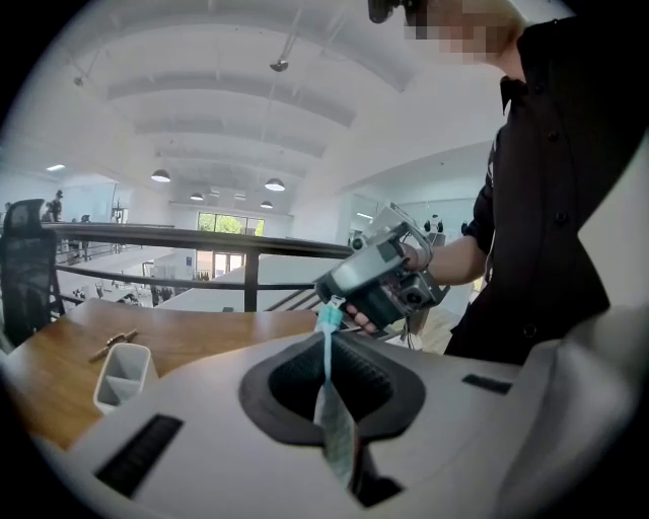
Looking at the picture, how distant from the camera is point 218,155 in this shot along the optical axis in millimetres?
3611

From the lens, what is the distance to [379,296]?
0.164 m

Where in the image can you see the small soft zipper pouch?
[333, 426]

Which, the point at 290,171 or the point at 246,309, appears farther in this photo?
the point at 290,171

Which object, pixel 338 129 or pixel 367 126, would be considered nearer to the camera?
pixel 367 126

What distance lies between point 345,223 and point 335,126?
2274 millimetres

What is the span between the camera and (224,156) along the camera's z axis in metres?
3.721

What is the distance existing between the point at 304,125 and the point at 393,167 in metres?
2.453

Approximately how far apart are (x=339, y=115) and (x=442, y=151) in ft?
7.853

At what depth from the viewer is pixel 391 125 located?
179.7 cm

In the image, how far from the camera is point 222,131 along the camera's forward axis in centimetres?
268.9

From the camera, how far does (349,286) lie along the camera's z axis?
0.368 feet

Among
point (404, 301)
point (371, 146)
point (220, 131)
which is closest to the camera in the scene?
point (404, 301)

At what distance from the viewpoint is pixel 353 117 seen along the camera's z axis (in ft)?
8.301

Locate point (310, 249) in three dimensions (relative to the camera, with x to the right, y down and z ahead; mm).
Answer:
(-64, -29, 711)

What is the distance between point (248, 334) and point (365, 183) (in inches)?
117.45

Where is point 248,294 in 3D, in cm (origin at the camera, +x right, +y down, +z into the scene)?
(-35.0, 17.9, 65.4)

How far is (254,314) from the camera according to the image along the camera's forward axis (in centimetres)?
52.7
